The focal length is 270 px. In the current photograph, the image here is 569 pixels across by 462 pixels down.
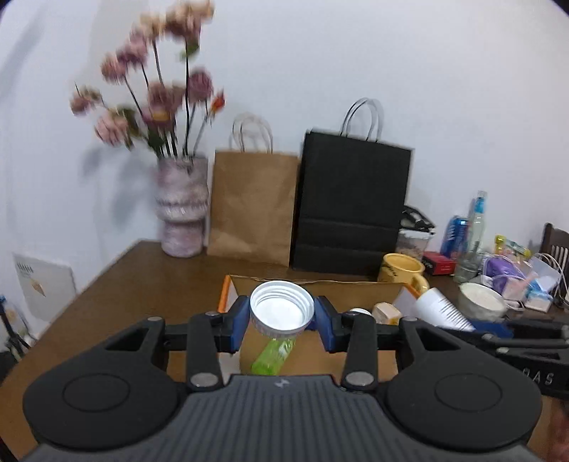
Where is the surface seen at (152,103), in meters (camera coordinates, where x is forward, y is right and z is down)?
(0.404, -0.242, -0.247)

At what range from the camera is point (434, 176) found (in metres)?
0.686

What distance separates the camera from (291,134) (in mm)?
640

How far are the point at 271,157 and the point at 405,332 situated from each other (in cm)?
57.0

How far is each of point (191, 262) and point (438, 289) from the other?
62.5 cm

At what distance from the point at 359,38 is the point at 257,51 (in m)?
0.281

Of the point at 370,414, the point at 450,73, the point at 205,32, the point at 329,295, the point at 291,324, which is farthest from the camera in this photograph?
the point at 450,73

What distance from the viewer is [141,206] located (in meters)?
0.683

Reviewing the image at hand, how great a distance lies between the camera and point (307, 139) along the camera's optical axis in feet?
1.846

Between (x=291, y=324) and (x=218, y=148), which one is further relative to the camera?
(x=218, y=148)

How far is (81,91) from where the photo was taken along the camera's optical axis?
41.1 centimetres

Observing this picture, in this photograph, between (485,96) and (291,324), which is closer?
(291,324)

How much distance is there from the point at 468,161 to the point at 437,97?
0.746ft

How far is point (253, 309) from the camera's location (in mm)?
141

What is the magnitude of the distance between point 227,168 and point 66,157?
56.9cm

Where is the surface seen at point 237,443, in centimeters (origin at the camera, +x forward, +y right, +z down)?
(3.9, -0.9, 4.0)

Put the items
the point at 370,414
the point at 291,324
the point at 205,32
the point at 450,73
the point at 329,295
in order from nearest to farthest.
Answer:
1. the point at 370,414
2. the point at 291,324
3. the point at 329,295
4. the point at 205,32
5. the point at 450,73

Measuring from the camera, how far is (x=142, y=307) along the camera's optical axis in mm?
409

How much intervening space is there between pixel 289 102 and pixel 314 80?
8.9 cm

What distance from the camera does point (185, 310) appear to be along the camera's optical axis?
426mm

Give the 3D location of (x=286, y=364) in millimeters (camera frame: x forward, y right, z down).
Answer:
(337, 4, 176)

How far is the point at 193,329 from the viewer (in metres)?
0.089

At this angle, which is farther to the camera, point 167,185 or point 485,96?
point 485,96
